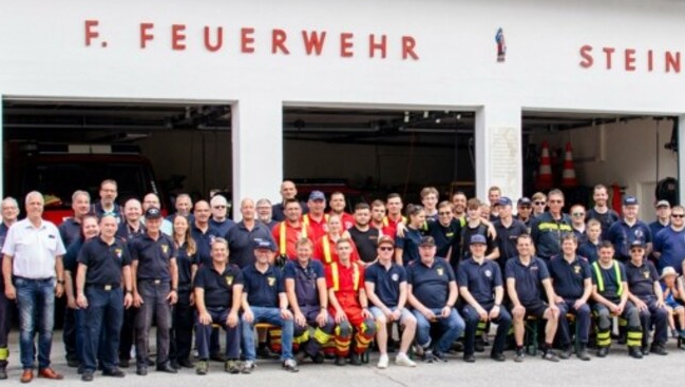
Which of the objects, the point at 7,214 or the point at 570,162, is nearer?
the point at 7,214

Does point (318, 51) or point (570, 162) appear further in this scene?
point (570, 162)

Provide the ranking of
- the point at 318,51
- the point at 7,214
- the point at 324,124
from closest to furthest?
the point at 7,214 < the point at 318,51 < the point at 324,124

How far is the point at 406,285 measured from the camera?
11.7m

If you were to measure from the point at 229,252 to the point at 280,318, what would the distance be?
0.93 m

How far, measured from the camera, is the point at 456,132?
19402 mm

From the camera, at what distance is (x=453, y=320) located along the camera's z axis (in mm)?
11547

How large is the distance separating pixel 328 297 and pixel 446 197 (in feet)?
32.5

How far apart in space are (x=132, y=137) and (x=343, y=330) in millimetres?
9279

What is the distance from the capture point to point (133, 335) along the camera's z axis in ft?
36.3

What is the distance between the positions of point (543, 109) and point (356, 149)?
8812 mm

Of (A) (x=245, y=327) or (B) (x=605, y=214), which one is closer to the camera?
(A) (x=245, y=327)

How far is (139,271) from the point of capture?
10772 mm

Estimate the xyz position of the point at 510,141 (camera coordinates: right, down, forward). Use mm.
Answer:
(2231, -687, 14182)

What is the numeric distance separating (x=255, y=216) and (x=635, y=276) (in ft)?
14.6

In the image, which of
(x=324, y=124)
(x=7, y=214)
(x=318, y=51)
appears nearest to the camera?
(x=7, y=214)

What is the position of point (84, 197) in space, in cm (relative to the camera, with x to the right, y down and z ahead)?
(-264, 4, 1108)

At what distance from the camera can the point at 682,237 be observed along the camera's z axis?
1298cm

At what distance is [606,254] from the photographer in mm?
12164

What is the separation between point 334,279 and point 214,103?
9.35ft

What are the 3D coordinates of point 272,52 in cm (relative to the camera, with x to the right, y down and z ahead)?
(-84, -171, 1293)

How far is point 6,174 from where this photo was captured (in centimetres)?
1485

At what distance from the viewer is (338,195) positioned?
12204mm
